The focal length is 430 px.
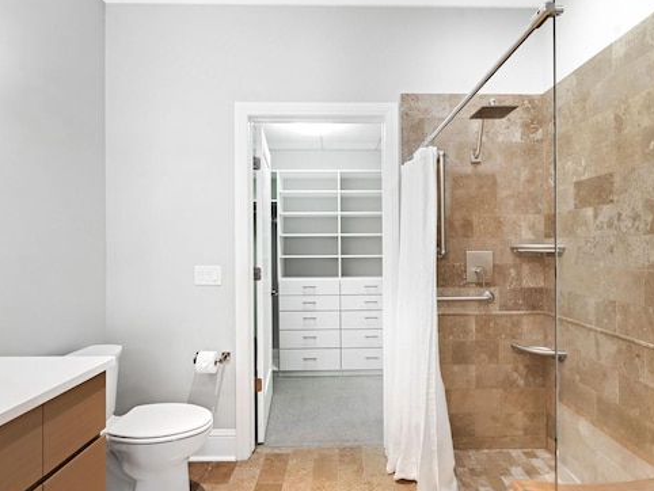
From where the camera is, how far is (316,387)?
393cm

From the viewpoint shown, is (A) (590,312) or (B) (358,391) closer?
(A) (590,312)

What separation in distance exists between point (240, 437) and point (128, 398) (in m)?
0.70

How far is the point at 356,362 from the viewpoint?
4284 millimetres

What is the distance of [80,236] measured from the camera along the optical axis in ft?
7.55

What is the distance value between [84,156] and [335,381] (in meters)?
2.87

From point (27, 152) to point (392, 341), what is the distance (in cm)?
203

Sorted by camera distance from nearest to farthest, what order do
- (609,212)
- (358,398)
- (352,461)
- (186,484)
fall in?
1. (609,212)
2. (186,484)
3. (352,461)
4. (358,398)

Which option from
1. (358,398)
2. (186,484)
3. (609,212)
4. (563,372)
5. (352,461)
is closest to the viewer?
(609,212)

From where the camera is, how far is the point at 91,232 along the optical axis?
240 centimetres

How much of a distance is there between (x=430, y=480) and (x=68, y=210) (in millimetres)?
2204

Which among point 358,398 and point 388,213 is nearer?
point 388,213

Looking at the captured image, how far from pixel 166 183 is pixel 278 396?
2082mm

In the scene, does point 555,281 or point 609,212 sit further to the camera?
point 555,281

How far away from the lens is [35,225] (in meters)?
1.96

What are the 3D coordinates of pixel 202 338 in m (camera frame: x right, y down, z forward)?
(-0.73, 0.55, 2.56)

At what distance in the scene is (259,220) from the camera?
2.76m

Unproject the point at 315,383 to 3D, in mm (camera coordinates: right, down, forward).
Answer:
(-103, 1309, 4064)

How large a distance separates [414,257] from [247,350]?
1.14 metres

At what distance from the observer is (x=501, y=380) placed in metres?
2.50

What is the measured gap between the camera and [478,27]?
249 centimetres

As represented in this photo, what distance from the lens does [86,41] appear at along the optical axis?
234 cm

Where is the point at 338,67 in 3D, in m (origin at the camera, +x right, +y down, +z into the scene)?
(0.07, -1.06, 2.51)
